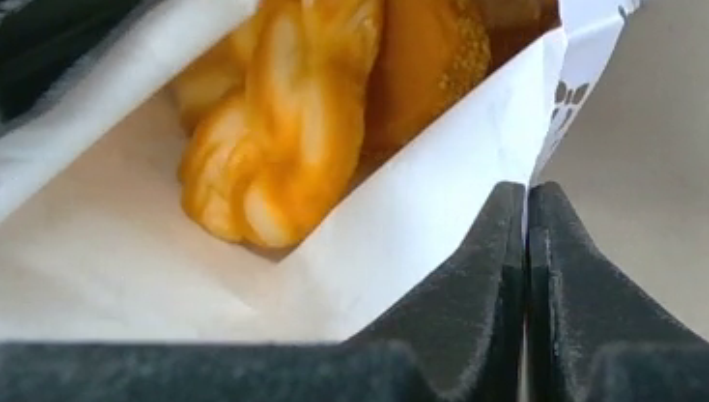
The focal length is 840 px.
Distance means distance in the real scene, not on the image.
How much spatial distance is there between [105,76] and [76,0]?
2.4cm

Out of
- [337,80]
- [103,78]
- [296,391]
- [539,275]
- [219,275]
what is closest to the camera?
[296,391]

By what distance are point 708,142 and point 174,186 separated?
0.249 m

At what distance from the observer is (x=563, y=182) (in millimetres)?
415

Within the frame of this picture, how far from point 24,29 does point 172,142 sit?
0.119 meters

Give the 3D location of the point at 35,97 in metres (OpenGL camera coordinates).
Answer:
(-0.065, 0.022, -0.189)

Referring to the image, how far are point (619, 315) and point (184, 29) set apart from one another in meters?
0.158

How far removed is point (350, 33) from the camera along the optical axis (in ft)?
0.875

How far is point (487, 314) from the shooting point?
0.291 ft

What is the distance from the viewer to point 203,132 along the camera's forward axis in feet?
0.955

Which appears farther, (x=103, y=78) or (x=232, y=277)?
(x=232, y=277)

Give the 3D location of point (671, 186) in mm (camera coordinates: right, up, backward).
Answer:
(155, 6, -392)

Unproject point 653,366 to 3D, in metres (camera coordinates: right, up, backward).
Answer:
(0.012, -0.007, -0.034)

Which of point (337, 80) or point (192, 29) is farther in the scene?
point (337, 80)

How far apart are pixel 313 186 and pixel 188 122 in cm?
5.9

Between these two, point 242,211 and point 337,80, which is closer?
point 337,80

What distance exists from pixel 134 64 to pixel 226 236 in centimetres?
9.0

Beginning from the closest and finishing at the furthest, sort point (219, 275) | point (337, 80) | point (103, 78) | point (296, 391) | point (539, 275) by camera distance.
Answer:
point (296, 391) → point (539, 275) → point (103, 78) → point (337, 80) → point (219, 275)

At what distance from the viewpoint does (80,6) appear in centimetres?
19.2

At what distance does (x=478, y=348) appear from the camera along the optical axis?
0.258ft

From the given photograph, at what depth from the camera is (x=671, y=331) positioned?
0.263ft

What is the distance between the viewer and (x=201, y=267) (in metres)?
0.283

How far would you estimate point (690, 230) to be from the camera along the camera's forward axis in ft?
1.262
